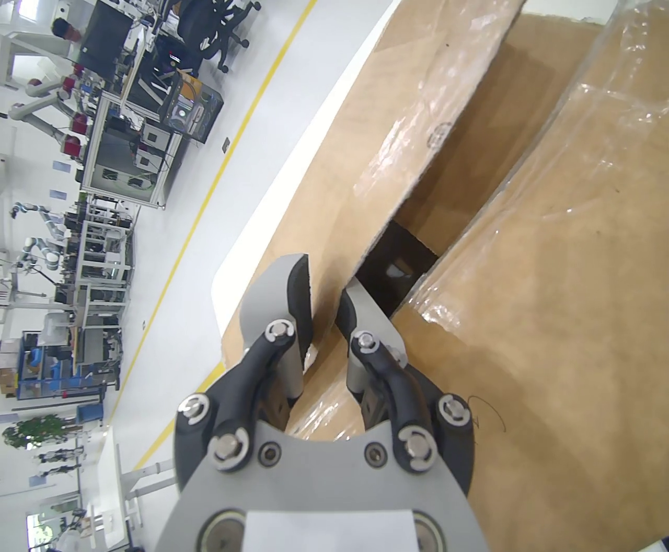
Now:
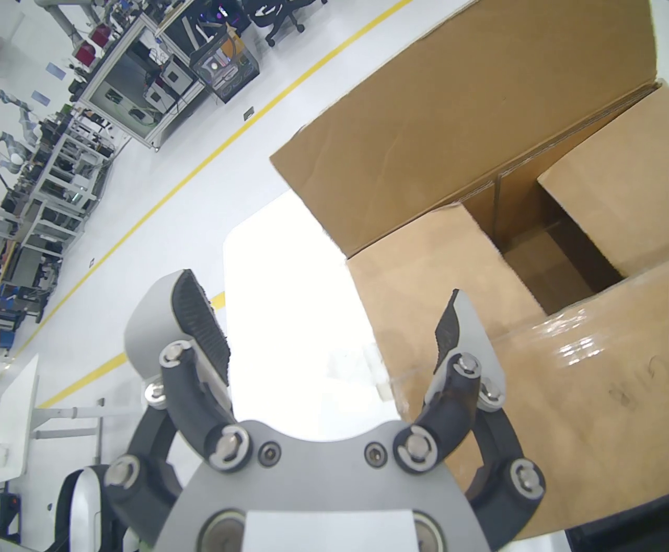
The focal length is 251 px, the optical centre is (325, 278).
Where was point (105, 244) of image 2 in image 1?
[149, 305]
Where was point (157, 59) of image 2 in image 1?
[135, 126]
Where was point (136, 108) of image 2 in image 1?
[132, 177]
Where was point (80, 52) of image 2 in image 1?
[66, 147]
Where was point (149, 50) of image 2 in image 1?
[126, 121]
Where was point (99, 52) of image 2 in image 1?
[83, 140]
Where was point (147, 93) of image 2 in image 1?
[136, 161]
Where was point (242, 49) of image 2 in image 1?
[201, 87]
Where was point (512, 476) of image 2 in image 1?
on the gripper
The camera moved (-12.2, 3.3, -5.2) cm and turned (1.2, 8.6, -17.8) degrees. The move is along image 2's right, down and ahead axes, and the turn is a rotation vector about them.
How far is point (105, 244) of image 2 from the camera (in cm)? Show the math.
Match in image 1: (149, 305)
Lens distortion: too large to triangulate
Estimated depth ~ 288.5 cm
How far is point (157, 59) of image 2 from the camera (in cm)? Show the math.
Match in image 1: (135, 126)
Lens distortion: too large to triangulate
Estimated depth ~ 263.8 cm
